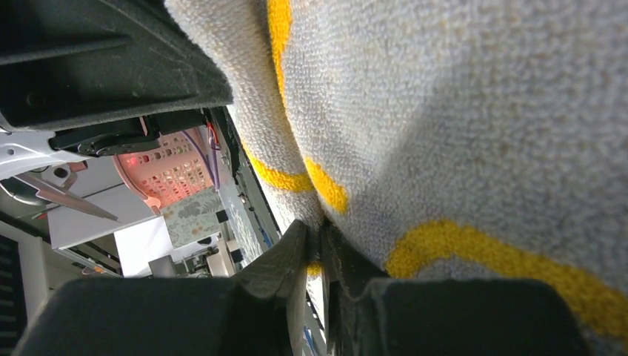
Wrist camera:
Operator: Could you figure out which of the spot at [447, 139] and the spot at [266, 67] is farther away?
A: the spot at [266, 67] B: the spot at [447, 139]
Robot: A
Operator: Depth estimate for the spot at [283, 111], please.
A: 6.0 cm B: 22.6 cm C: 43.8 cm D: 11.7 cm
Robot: D
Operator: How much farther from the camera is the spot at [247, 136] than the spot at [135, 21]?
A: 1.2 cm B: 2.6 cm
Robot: B
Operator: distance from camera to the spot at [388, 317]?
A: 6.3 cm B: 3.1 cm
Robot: B
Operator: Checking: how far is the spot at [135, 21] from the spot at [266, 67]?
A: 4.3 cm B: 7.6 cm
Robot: A
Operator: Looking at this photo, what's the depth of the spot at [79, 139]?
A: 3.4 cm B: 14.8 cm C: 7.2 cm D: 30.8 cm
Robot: D
